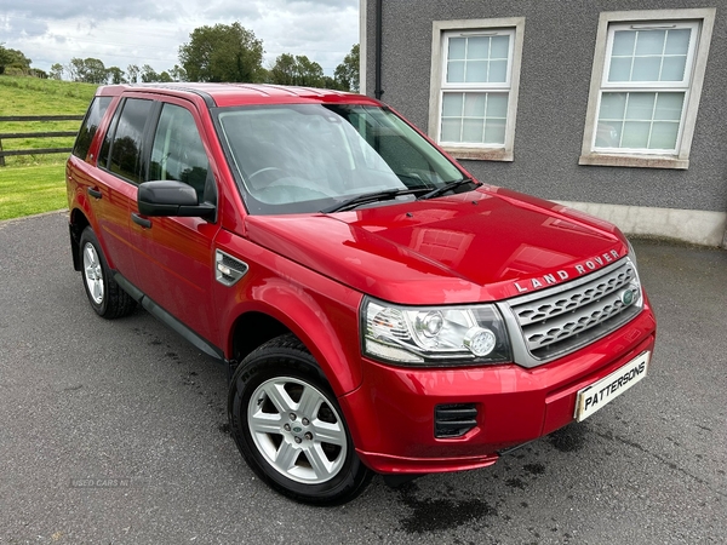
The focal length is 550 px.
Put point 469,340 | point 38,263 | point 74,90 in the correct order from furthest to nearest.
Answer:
point 74,90 → point 38,263 → point 469,340

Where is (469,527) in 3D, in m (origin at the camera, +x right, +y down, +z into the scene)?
(0.46, 1.11, 2.40)

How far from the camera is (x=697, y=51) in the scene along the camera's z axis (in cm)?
654

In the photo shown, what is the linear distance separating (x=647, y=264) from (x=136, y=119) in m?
5.48

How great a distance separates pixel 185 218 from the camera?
2939 mm

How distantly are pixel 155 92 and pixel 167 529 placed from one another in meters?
2.65

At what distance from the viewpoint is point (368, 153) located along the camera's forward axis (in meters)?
3.22

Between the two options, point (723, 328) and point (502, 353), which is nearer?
point (502, 353)

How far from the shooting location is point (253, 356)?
2.49 metres

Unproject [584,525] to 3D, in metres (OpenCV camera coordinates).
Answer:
(0.97, 1.11, 2.41)

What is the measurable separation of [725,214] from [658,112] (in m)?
1.53

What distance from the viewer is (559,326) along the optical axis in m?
2.17

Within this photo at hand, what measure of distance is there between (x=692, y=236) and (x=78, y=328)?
7094mm

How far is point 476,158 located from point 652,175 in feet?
7.42

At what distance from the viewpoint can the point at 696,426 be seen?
315cm

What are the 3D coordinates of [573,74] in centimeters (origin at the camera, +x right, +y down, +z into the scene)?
(271, -256, 708)

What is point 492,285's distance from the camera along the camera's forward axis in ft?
6.73

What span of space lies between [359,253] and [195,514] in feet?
4.62

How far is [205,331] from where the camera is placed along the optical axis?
3.02 metres

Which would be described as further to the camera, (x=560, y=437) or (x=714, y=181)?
(x=714, y=181)

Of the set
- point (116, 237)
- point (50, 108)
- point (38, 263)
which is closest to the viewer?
point (116, 237)

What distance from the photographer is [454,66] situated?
7.77 metres

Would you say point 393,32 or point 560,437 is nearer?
point 560,437
